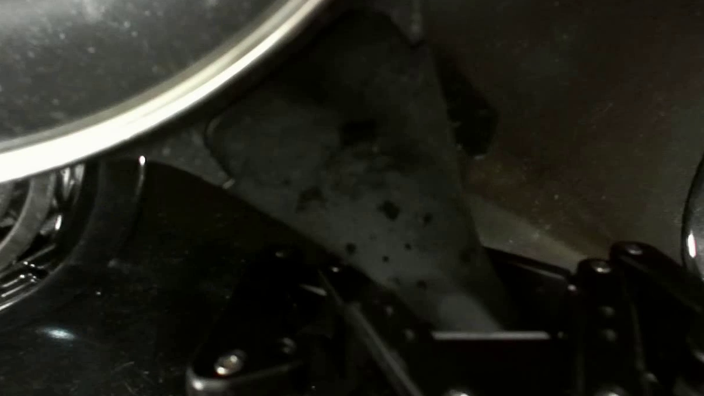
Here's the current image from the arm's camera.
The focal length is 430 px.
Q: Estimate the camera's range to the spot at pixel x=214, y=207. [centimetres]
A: About 17.8 cm from the camera.
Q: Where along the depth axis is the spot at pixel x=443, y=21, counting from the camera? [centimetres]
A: The camera is 15.0 cm from the spot at pixel x=443, y=21.
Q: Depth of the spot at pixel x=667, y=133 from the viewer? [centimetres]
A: That's 18.4 cm.
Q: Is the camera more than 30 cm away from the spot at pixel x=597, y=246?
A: no
